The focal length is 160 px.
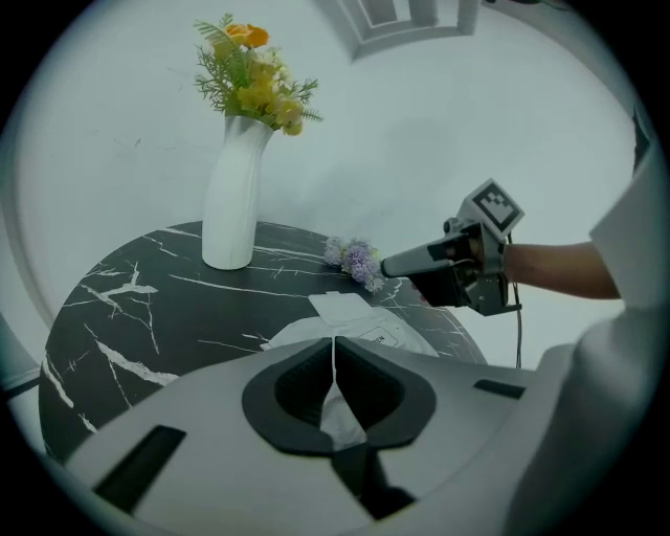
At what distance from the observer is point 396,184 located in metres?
0.539

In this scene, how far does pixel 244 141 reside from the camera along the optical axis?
0.171 meters

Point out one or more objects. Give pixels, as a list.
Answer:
- pack (360, 333)

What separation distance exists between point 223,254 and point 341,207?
524 mm

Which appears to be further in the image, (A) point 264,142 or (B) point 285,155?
(B) point 285,155

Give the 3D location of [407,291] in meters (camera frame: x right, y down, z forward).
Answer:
(0.215, 0.079, 0.433)

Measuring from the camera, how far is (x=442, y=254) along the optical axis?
16.6 cm

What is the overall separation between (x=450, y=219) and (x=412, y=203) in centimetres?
37.9

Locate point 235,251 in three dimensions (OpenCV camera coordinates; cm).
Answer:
(-16.6, -2.1, 23.9)

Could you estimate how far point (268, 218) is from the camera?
611 millimetres

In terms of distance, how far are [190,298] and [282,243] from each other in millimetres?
291

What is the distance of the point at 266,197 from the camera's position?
0.548m

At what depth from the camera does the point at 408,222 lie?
1.806ft

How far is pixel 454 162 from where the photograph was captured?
427 mm

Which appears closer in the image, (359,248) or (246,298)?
(246,298)

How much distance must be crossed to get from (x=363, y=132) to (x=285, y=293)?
0.688 metres

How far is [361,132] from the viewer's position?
1.763 ft
